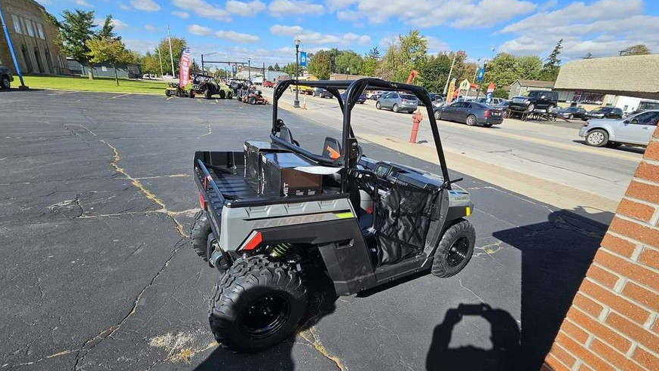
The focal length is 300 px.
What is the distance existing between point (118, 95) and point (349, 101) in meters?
24.7

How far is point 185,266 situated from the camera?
3.09 meters

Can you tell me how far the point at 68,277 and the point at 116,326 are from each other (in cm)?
95

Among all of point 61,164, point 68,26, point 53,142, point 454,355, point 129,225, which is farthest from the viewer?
point 68,26

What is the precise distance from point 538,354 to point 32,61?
58901 millimetres

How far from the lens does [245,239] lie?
6.37ft

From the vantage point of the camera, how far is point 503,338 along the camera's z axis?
2.47 m

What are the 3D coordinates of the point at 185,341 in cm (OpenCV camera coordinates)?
(-108, 116, 220)

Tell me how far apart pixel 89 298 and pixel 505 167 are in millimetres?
9519

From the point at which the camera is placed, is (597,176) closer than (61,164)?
No

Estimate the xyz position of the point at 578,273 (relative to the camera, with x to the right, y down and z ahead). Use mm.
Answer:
(3009, 1060, 3585)

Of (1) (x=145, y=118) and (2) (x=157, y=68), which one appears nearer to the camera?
(1) (x=145, y=118)

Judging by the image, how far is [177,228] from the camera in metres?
3.84

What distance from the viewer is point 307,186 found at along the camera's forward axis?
2.21 m

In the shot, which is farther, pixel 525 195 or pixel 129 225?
pixel 525 195

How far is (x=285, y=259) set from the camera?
238 cm

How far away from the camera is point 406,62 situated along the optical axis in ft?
173

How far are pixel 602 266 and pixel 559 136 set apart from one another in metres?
19.3

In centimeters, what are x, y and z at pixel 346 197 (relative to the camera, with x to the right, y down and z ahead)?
(12, 8, 216)

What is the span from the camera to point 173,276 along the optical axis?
2928 millimetres

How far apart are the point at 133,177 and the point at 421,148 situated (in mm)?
8707

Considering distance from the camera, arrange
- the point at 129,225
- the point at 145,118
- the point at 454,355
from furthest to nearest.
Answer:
the point at 145,118 > the point at 129,225 > the point at 454,355

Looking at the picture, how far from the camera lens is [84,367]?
1.93m
